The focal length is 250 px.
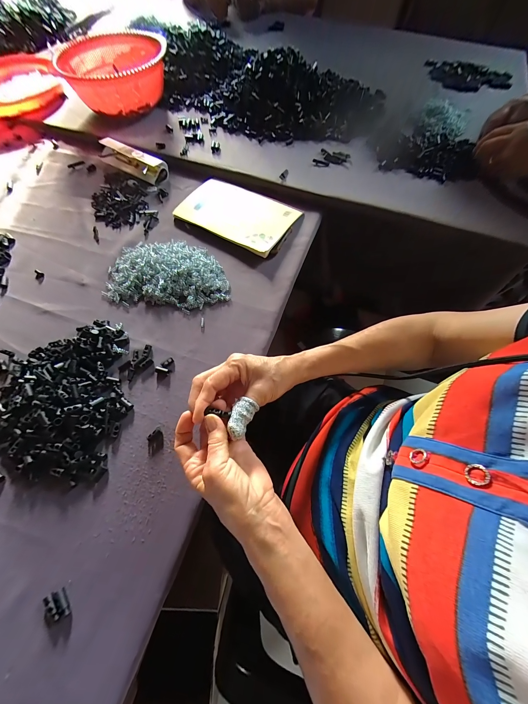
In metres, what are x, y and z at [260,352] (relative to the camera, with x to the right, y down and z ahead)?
(-0.006, 0.001, 0.364)

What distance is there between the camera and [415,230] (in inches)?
18.52

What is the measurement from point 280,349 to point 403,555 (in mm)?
641

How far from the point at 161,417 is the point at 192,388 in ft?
0.294

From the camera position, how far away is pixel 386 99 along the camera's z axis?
665mm

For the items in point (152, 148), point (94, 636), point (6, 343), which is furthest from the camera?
point (152, 148)

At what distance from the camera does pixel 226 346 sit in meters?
0.370

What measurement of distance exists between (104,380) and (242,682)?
1.201 ft

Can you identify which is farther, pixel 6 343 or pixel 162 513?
pixel 6 343

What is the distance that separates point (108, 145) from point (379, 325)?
64.7cm

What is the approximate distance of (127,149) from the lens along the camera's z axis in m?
0.508

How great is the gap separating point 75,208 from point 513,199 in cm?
82.6

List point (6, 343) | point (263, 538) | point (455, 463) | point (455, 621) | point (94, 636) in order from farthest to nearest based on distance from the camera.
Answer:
point (6, 343) > point (94, 636) > point (263, 538) > point (455, 463) > point (455, 621)

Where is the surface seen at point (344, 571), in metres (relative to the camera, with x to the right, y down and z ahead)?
(0.078, 0.212, 0.240)

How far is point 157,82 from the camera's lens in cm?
55.3

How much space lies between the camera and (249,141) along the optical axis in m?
0.566

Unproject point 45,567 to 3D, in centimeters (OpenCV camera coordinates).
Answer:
(-23.4, 23.1, 26.5)

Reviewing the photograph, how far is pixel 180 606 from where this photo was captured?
0.511 m

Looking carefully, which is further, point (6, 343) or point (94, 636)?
point (6, 343)

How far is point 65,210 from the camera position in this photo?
0.498 metres

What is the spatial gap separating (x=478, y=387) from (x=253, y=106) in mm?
722

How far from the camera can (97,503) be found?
0.288 metres

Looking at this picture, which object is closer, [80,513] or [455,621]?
[455,621]
